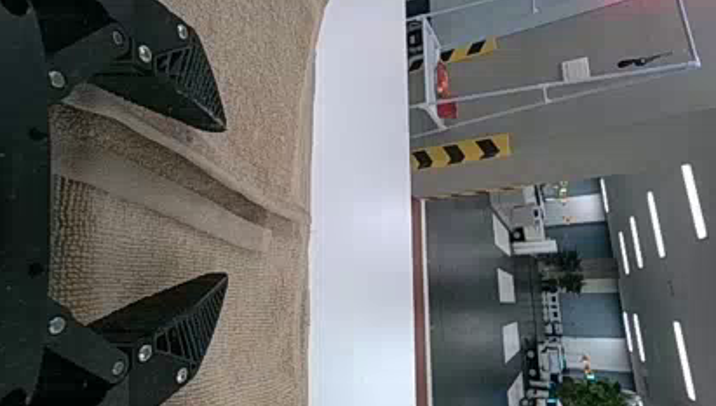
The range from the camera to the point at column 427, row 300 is 3.04 m.
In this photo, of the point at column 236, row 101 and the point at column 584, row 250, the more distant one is the point at column 584, row 250.
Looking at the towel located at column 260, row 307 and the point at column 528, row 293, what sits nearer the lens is the towel located at column 260, row 307.
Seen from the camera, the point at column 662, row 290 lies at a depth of 6.93 m.
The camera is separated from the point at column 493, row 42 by 2.18 m.
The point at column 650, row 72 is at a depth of 1.55 m.
